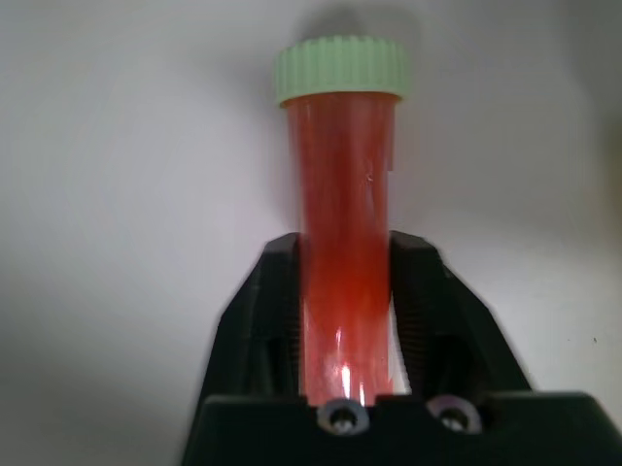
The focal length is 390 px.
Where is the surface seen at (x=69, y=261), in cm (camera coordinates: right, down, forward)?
(-8.2, 1.0, 13.1)

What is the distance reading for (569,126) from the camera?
0.341 ft

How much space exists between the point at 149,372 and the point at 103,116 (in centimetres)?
8.7

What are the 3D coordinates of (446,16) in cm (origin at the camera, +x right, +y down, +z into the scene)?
(3.6, -5.6, 10.0)

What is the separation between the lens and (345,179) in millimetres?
88

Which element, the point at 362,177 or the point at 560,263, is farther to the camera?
the point at 560,263

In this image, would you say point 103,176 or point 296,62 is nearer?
point 296,62

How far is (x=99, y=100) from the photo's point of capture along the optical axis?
0.120 meters

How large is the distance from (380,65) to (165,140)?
7.0 centimetres

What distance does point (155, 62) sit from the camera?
0.115 meters

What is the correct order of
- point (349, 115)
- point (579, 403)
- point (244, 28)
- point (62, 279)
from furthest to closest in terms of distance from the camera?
point (62, 279) > point (244, 28) > point (349, 115) > point (579, 403)

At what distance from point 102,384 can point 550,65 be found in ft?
0.570

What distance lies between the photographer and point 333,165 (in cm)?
8.7

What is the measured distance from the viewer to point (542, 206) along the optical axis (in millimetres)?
108

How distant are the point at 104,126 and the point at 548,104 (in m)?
0.131

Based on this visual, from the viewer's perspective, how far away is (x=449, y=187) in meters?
0.106

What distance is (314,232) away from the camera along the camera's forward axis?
3.65 inches

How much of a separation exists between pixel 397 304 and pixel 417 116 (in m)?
0.050

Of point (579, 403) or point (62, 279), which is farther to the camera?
point (62, 279)

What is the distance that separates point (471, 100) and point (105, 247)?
12.2cm

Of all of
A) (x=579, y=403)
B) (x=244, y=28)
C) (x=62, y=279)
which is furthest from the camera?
(x=62, y=279)

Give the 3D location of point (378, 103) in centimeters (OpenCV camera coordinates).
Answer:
(1.6, -2.9, 8.6)

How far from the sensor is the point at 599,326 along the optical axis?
11.2 centimetres
